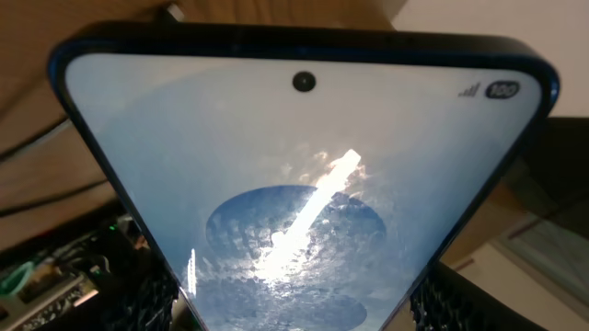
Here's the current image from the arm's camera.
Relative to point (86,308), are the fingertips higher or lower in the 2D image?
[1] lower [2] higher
2
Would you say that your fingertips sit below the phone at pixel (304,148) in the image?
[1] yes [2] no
1
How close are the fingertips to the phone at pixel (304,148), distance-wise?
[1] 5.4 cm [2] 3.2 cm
1
